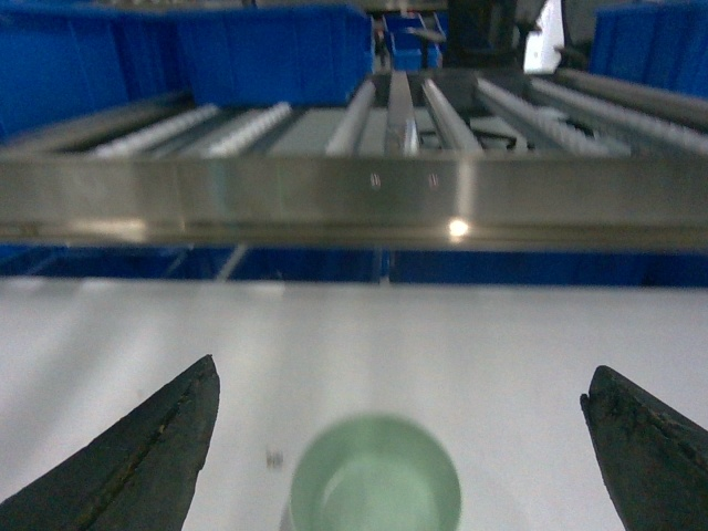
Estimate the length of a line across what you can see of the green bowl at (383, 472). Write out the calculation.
Physical size ≈ 11.6 cm
Edges: (294, 472), (456, 472)
Size in pixels = 456 - 294 = 162 px
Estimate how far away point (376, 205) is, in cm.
45.7
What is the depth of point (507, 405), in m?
0.409
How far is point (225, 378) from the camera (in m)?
0.447
